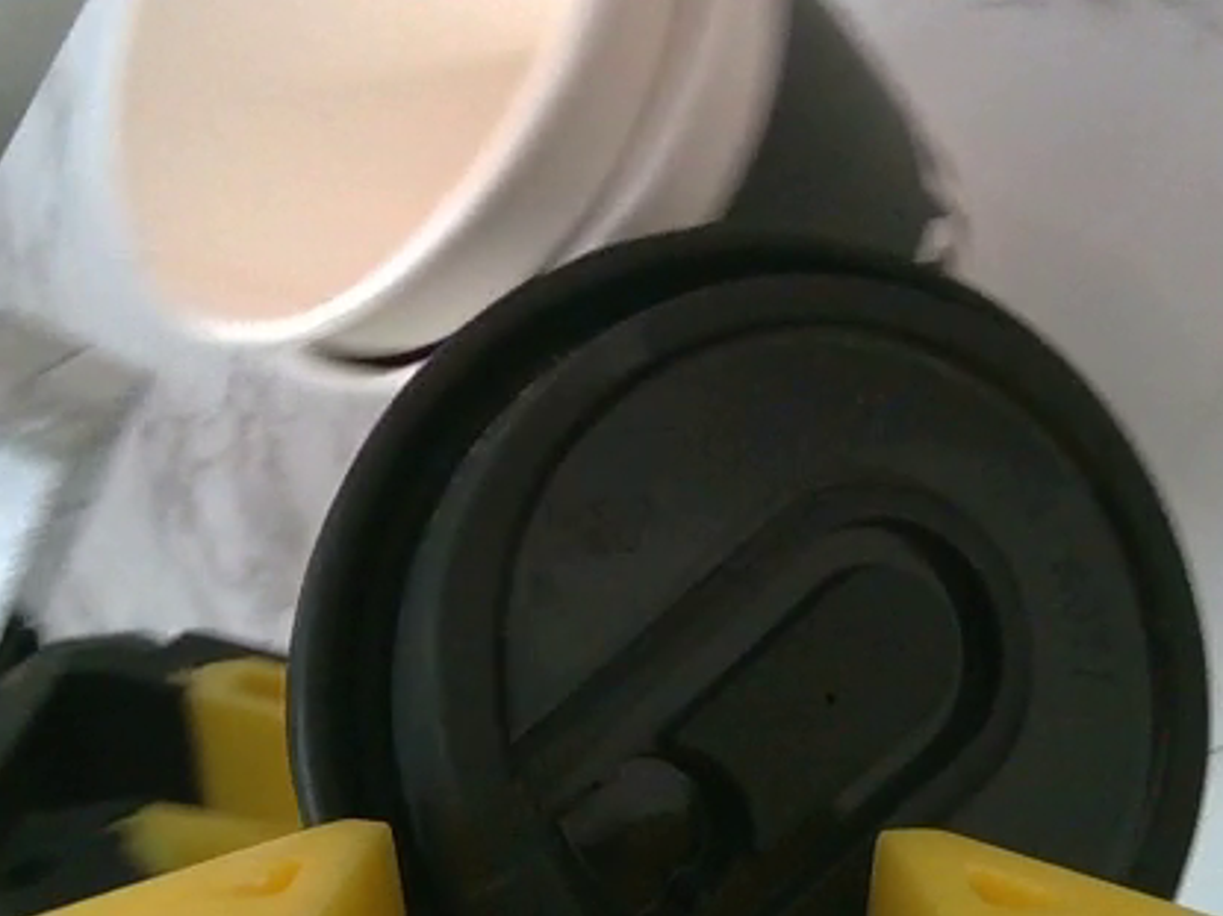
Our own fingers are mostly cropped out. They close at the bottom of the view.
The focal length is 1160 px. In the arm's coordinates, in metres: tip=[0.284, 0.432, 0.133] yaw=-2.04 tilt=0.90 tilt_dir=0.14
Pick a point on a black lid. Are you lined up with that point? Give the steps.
Black lid: at (741, 558)
Going straight down, the gripper lands at: (645, 882)
Error right in the picture ≈ 0.007 m
Error up in the picture ≈ 0.027 m
Picture right, in the arm's axes = (cos(yaw), sin(yaw)) = (cos(-2.04), sin(-2.04)) = (-0.452, -0.892)
Picture up, in the arm's axes = (-sin(yaw), cos(yaw)) = (0.892, -0.452)
Move = error right × picture right + error up × picture up = 0.007 × (-0.452, -0.892) + 0.027 × (0.892, -0.452) = (0.021, -0.018) m
Target = tip + move = (0.284, 0.432) + (0.021, -0.018) = (0.305, 0.414) m
Length of the move = √(0.021² + (-0.018)²) = 0.028 m
Lined up (within 0.02 m)? 0.028 ≥ 0.02, so no
